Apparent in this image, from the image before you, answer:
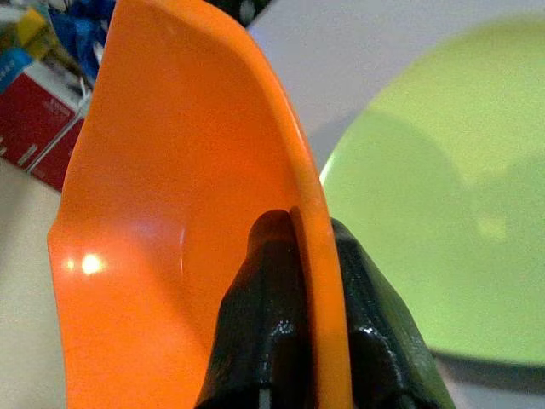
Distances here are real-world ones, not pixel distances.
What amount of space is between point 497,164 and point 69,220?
224 mm

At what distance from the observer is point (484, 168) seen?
172 millimetres

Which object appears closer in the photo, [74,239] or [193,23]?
[193,23]

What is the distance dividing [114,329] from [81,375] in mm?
25

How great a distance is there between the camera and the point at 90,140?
165 millimetres

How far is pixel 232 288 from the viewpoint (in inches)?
2.69

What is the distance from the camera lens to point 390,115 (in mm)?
233

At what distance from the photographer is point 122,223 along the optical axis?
0.607 feet

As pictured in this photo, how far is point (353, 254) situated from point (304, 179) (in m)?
0.018

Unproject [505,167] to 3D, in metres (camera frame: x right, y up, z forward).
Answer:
(0.111, 0.016, 0.165)

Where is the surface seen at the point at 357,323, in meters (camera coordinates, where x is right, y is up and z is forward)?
(0.014, -0.021, 0.058)

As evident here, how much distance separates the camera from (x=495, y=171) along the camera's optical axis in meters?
0.167

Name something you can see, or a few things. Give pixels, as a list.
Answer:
- green plate [426,212]

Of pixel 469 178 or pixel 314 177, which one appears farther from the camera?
pixel 469 178

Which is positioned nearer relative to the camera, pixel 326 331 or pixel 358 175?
pixel 326 331

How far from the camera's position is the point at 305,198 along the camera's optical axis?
63mm

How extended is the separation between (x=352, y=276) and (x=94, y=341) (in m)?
0.162

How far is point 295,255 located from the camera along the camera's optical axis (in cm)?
6.9
